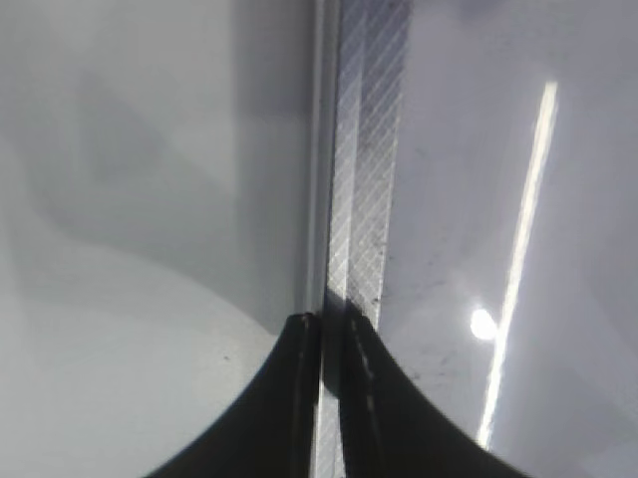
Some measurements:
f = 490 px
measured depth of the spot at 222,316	115 millimeters
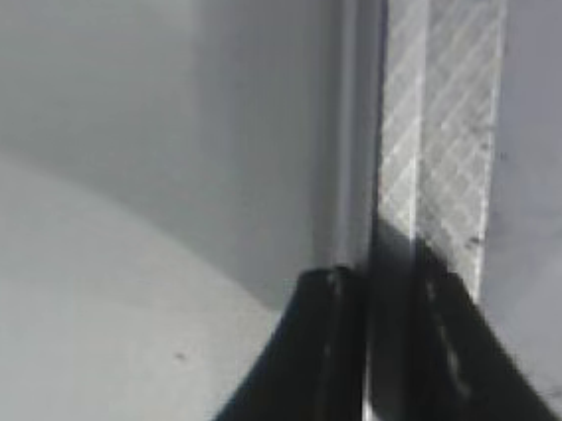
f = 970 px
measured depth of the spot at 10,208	109 millimeters
